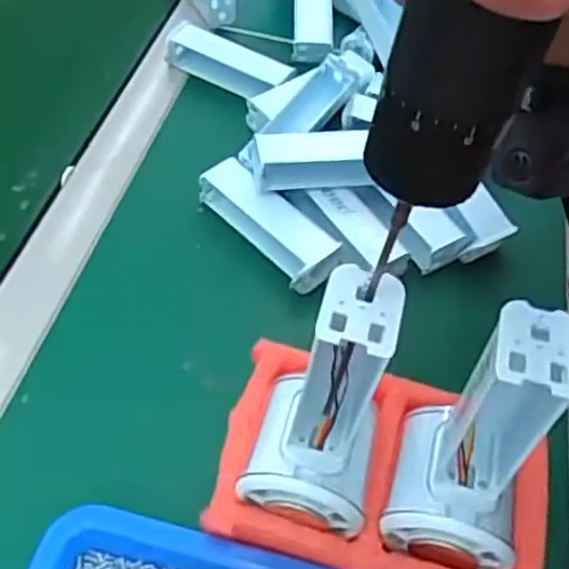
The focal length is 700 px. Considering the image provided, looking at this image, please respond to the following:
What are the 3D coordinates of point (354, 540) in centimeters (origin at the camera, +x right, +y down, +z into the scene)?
(3.0, 10.9, 31.1)

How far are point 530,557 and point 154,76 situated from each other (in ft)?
1.382

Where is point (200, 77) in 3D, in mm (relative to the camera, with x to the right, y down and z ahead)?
(-67, -166, 543)

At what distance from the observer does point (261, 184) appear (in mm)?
433

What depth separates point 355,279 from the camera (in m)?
0.236

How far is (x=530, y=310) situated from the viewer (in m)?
0.238

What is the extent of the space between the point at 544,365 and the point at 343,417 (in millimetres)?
101

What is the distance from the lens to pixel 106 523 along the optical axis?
1.056 feet

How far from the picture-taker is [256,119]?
1.631 ft

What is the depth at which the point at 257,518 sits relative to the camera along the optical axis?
0.312m

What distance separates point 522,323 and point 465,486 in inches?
3.70

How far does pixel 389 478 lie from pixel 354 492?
0.108 feet

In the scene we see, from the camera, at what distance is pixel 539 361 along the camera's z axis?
0.225 m

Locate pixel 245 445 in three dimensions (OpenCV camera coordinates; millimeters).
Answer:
(-18, 74, 334)

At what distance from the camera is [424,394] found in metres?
0.343

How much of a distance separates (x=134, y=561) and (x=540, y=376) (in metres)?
0.204

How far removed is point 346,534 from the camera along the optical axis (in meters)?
0.312
